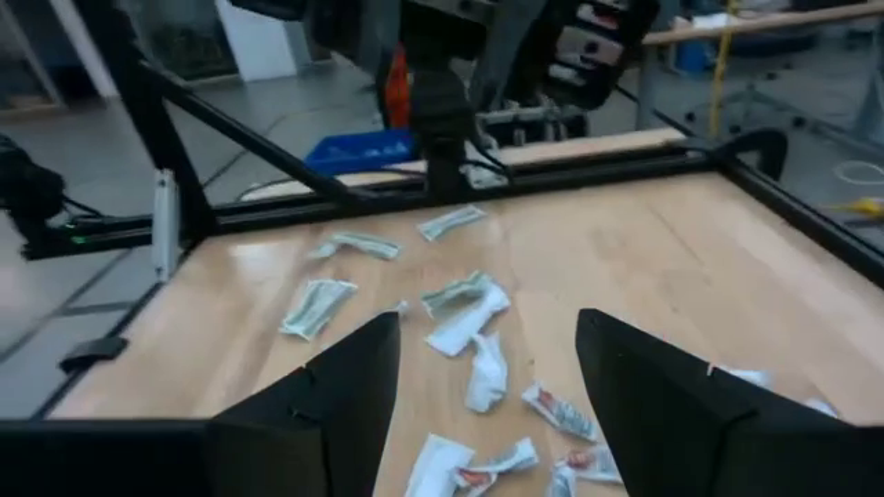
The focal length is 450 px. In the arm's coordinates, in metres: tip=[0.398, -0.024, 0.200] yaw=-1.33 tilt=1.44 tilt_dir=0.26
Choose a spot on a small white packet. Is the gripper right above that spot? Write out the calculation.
Small white packet: pixel (567, 418)
Going straight down, the gripper lands: below the picture
Gap right in the picture ≈ 0.046 m
Gap up in the picture ≈ 0.130 m
Picture right, in the arm's axes = (cos(yaw), sin(yaw)) = (cos(-1.33), sin(-1.33)) = (0.238, -0.971)
Picture up, in the arm's axes = (-sin(yaw), cos(yaw)) = (0.971, 0.238)
Move = gap right × picture right + gap up × picture up = 0.046 × (0.238, -0.971) + 0.130 × (0.971, 0.238) = (0.137, -0.014) m
Target = tip + move = (0.398, -0.024) + (0.137, -0.014) = (0.535, -0.038) m
Distance to move = √(0.137² + (-0.014)²) = 0.138 m
Lined up (within 0.02 m)? 0.138 ≥ 0.02, so no
